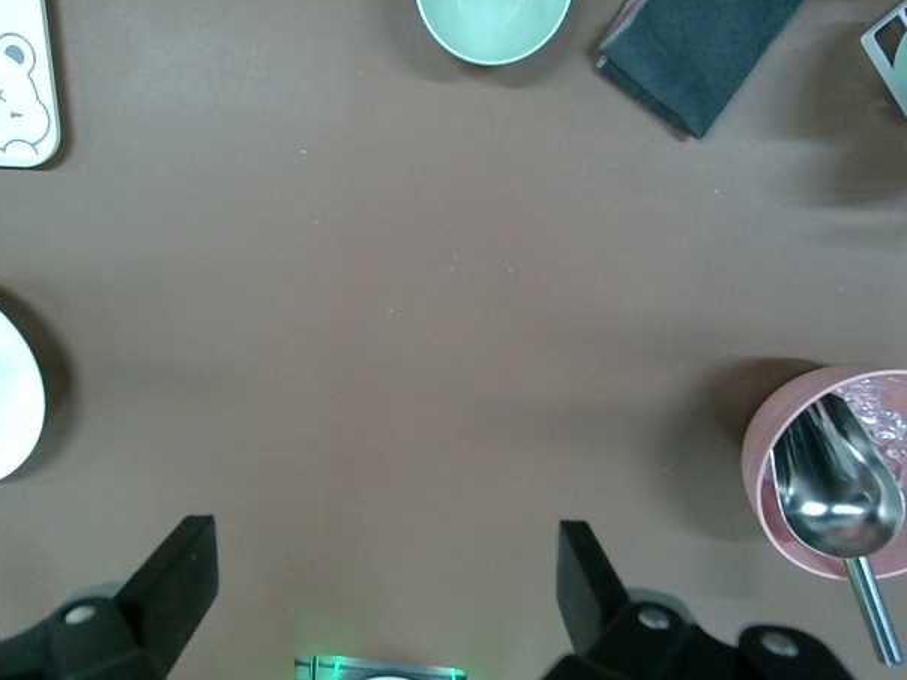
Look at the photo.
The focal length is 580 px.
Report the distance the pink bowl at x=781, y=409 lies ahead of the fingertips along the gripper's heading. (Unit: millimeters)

319 mm

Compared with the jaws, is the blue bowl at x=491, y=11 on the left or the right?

Right

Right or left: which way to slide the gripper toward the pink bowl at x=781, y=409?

Right

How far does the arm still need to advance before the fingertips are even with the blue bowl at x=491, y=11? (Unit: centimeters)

34.0 cm

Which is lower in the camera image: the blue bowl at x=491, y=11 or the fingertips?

The fingertips

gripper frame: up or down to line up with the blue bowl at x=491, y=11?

Up

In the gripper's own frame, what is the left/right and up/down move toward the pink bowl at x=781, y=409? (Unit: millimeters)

312 mm right and 52 mm down

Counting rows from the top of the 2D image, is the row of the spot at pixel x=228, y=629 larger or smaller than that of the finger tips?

Larger

